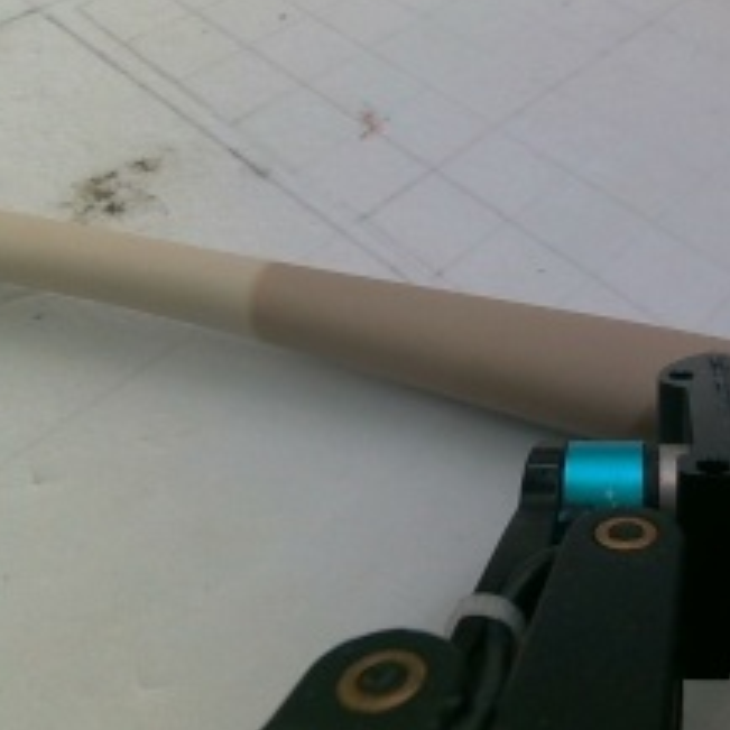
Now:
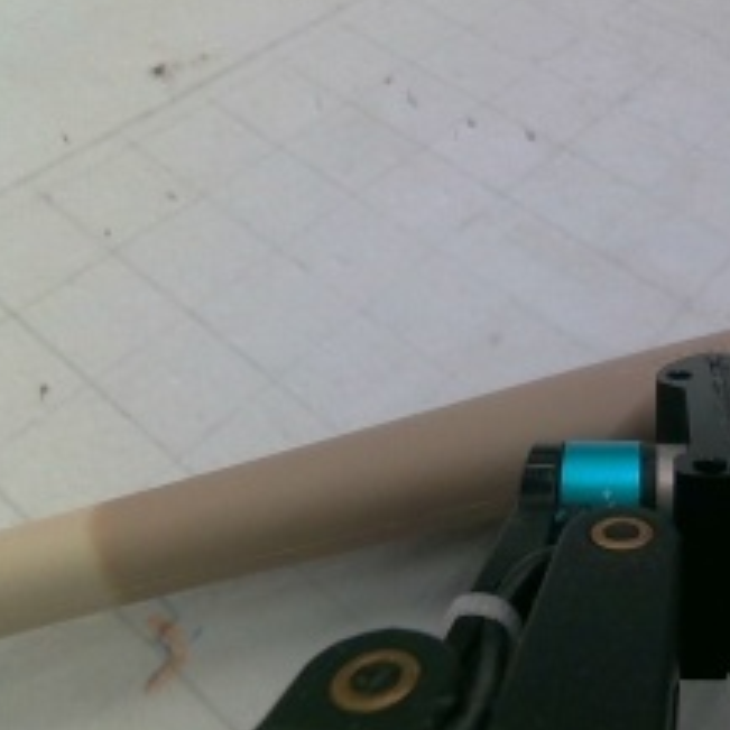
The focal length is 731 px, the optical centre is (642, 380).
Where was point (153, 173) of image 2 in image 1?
out of view
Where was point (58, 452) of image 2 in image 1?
[297, 44]
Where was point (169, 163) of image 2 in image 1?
out of view
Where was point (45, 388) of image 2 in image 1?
[284, 16]
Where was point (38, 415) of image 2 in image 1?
[282, 28]
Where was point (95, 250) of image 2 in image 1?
out of view
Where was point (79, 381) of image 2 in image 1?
[304, 14]
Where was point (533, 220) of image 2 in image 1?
out of view
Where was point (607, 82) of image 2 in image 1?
out of view
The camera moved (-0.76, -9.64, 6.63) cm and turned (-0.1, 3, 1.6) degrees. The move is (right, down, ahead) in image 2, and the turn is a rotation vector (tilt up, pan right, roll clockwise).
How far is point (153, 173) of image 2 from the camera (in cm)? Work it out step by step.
Match in image 1: out of view, so can't triangulate
Estimated depth: about 15.1 cm
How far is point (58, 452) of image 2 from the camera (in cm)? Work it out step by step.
Match in image 1: (297, 44)
Lens distortion: too large to triangulate
Estimated depth: about 11.6 cm
